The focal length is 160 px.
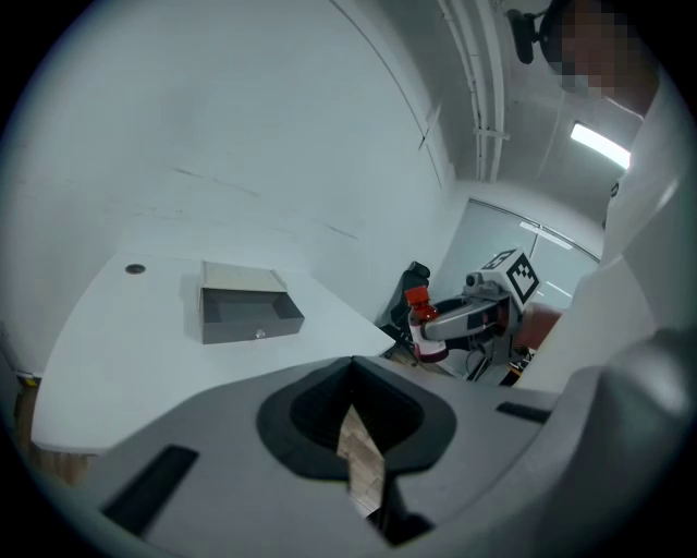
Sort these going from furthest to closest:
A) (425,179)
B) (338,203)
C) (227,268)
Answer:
(425,179) > (338,203) > (227,268)

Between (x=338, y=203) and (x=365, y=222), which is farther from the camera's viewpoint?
(x=365, y=222)

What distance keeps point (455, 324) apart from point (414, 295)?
0.066m

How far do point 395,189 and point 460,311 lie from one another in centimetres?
100.9

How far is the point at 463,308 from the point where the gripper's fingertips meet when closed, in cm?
15.9

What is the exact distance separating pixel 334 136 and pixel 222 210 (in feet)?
1.717

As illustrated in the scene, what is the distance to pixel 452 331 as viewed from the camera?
0.173m

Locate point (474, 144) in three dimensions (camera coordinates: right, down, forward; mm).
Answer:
(1619, -1740, 1466)

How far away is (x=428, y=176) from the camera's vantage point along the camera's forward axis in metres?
1.173

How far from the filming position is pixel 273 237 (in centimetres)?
60.3

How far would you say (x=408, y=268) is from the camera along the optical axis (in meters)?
1.666

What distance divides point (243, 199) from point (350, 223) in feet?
1.718

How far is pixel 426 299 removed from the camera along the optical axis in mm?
212

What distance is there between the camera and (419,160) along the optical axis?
100.2cm

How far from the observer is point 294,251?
0.695m

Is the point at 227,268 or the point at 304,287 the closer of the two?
the point at 227,268

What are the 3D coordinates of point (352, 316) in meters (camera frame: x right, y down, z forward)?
(0.010, 0.136, 0.573)

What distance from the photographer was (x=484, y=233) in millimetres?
1533

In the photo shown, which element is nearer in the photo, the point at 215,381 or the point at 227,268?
the point at 215,381

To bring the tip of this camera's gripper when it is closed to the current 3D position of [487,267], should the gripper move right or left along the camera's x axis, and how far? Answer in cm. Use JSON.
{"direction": "right", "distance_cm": 20.7}

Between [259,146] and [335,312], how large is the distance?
617mm

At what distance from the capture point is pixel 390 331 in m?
1.810

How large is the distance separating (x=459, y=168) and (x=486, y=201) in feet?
1.793

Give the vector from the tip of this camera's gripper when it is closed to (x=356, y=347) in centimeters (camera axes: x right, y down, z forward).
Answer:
(1.0, 12.5, 29.5)

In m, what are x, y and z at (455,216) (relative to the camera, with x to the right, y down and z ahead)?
(1.271, -0.742, 1.702)

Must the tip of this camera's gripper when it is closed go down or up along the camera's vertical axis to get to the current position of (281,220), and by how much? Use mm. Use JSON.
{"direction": "up", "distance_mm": 278}

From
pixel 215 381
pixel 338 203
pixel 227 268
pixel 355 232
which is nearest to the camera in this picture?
pixel 215 381
